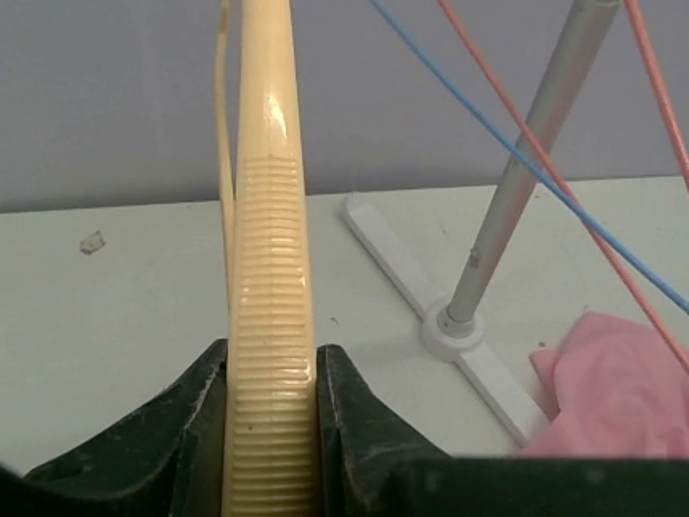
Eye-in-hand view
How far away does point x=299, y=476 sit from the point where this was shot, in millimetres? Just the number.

108

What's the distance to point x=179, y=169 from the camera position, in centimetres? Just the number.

67.8

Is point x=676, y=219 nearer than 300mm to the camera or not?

no

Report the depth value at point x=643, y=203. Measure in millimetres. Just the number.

779

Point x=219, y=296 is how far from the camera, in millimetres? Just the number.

628

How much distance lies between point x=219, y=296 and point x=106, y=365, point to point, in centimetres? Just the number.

12.8

